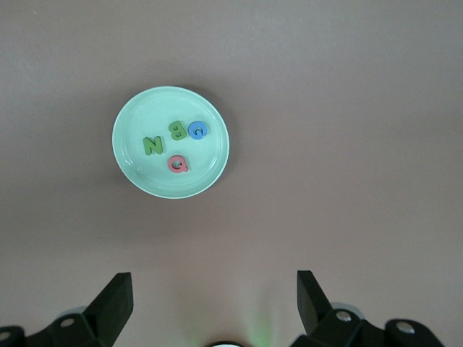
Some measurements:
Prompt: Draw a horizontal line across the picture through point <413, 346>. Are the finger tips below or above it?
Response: In the picture, the finger tips are above point <413, 346>.

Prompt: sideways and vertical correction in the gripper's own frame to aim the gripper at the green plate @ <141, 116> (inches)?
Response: Aligning the claw with the green plate @ <141, 116> in the gripper's own frame takes 6 in to the left and 5 in up.

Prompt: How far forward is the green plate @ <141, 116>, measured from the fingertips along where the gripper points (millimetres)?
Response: It's 333 mm.

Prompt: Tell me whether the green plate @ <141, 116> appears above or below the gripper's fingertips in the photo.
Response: The green plate @ <141, 116> appears above the gripper's fingertips in the photo.

